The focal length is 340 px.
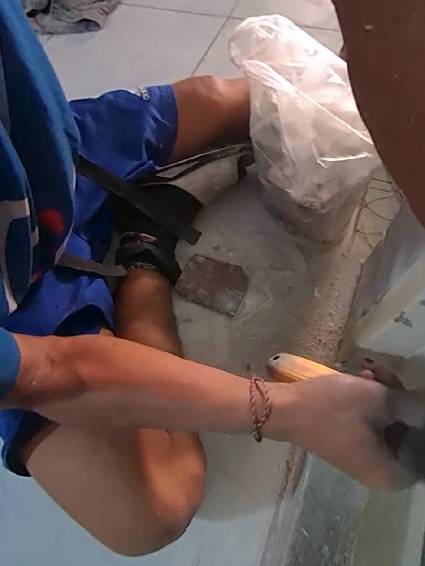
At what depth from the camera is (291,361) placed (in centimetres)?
30.9

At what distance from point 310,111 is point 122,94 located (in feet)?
0.97

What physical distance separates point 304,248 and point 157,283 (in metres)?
0.23

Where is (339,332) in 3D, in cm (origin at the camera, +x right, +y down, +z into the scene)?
(17.5, 6.8, 47.4)

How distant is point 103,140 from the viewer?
19.86 inches

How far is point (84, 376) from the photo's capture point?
11.25 inches

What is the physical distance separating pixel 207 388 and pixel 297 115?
0.35 meters

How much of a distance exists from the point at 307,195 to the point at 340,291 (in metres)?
0.15

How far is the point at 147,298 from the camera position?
45.8 cm

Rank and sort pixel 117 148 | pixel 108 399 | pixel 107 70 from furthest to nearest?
1. pixel 107 70
2. pixel 117 148
3. pixel 108 399

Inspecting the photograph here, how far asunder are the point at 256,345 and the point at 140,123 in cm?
37.7

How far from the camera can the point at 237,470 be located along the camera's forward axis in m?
0.42

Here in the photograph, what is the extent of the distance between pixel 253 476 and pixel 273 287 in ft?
0.82

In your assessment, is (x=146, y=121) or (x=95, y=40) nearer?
(x=146, y=121)

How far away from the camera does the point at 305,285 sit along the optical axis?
0.51m

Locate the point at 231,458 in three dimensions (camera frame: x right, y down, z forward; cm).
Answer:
(2.4, 21.9, 42.7)

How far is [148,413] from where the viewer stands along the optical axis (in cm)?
27.8

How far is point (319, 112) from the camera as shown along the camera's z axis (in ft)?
1.42

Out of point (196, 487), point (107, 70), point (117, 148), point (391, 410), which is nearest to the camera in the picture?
point (391, 410)

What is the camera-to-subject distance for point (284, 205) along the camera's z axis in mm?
503

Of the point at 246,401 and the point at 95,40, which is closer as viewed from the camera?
the point at 246,401

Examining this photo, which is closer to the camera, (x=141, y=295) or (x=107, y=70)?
(x=141, y=295)

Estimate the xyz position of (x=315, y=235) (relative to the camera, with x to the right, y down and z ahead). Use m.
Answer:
(0.154, -0.071, 0.513)
